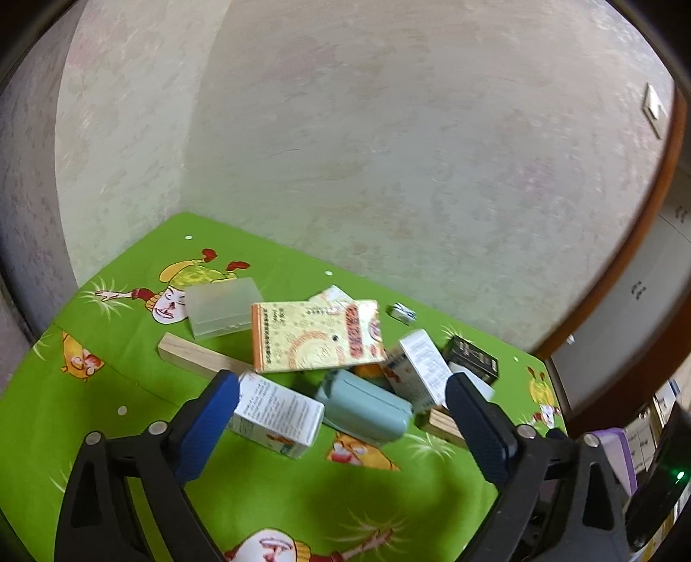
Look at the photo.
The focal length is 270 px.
The z-distance from the camera to the small blue-white wrapped sweet at (402,314) is 36.3 cm.
The estimated depth of the tall white labelled box at (423,372) from the camera is 21.1 cm.
Of the pair the black box at (471,359) and the pale teal rounded case at (363,407), the one farther out is the black box.
